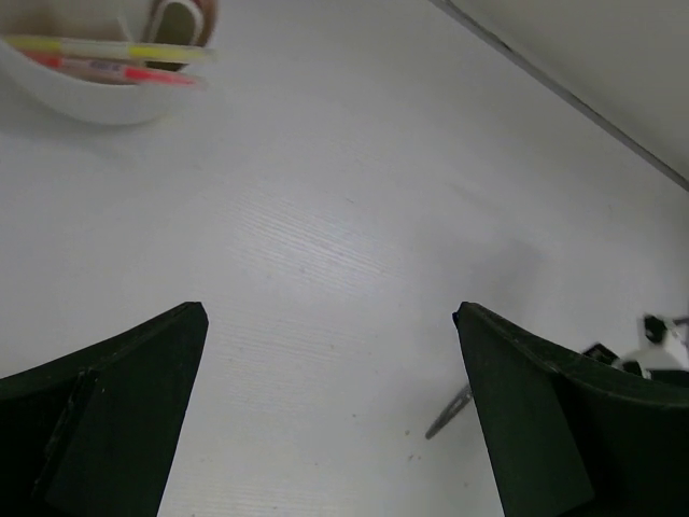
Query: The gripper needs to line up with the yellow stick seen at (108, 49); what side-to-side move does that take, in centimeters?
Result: 14.2 centimeters left
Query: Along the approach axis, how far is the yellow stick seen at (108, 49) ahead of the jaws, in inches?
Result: About 7.3 inches
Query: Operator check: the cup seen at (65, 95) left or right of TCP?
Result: Left
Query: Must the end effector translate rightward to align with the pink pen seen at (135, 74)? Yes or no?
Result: No
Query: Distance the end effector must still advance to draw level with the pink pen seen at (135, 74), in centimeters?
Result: About 17.5 centimeters
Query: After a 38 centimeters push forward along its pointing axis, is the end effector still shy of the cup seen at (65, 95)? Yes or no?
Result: No
